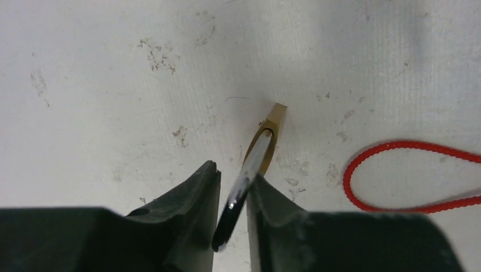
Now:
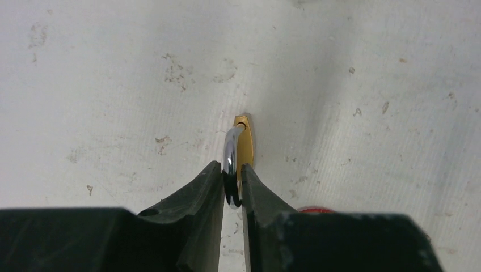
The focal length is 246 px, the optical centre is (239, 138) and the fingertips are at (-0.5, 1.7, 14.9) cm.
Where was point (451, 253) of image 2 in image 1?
out of view
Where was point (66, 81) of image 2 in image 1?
[77, 112]
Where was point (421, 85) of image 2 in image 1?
out of view
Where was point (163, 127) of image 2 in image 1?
[173, 119]
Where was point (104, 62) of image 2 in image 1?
[95, 79]
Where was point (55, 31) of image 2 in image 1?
[47, 70]
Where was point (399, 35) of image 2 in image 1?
out of view
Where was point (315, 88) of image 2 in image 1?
out of view
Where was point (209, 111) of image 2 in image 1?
[208, 82]
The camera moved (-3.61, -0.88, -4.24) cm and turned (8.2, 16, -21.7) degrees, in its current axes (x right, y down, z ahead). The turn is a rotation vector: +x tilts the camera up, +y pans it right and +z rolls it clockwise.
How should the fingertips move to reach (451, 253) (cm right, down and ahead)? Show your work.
Match in image 1: out of view, so can't triangulate
Depth: about 23.0 cm
Right of the camera: about 20.1 cm
Down from the camera: about 10.9 cm
Offset = (right, down, depth) - fingertips = (20.1, 10.9, 23.0) - (-0.5, 1.7, 14.9) = (20.6, 9.2, 8.1) cm
Between the fingers? no
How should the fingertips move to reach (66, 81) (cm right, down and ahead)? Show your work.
Match in image 1: (77, 112)
Lens distortion: small
With the camera's turn undone = (77, 112) rotated by (-8.2, -16, 21.7) degrees = (-17, 58)
Shift in x = -17 - 66 = -83 px
Pixels from centre = -17 - 239 = -256 px
Depth = (focal length * move right - pixels from centre * move ahead) / shift = (246 * (-3.61) - (-256) * (-4.24)) / (-83) = (-888.06 - 1085.44) / (-83) = -1973.5 / (-83) = 23.8 cm
Right of the camera: about -16.9 cm
Down from the camera: about -5.6 cm
Offset = (right, down, depth) - fingertips = (-16.9, -5.6, 23.8) - (-0.5, 1.7, 14.9) = (-16.4, -7.3, 8.9) cm
Between the fingers? no
